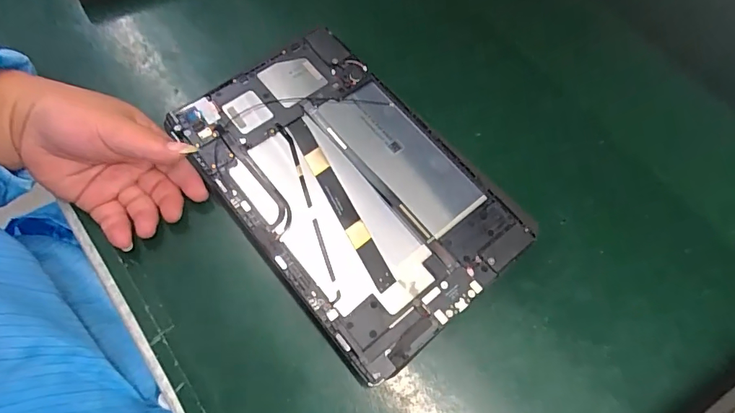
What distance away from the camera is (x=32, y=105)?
28.1 cm

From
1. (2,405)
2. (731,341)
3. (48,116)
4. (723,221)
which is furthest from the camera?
(723,221)

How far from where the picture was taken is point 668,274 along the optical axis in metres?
0.33

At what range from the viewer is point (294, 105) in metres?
0.34

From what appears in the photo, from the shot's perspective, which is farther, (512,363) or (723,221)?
(723,221)

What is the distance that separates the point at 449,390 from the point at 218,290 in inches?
6.72

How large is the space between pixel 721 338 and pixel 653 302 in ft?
0.15

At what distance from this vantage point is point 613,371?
0.30 m

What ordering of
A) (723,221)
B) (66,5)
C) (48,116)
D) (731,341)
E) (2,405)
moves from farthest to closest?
1. (66,5)
2. (723,221)
3. (731,341)
4. (48,116)
5. (2,405)

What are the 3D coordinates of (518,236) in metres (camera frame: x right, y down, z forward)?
(0.103, 0.020, 0.308)

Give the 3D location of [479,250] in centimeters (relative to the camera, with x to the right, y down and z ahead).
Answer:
(7.5, 2.9, 30.3)

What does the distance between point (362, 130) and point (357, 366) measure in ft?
0.55

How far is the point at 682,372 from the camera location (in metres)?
0.30

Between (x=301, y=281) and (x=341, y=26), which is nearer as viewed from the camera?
(x=301, y=281)

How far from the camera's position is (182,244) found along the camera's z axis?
1.064 ft

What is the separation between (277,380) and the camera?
296 mm

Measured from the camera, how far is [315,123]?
34.2cm

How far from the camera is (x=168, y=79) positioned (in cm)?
47.0

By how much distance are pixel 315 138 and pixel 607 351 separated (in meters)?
0.26

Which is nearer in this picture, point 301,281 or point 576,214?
point 301,281

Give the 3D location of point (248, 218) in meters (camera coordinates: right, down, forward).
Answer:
(-0.081, 0.008, 0.307)

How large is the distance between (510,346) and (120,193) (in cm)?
29.2

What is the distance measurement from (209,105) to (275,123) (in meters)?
0.05
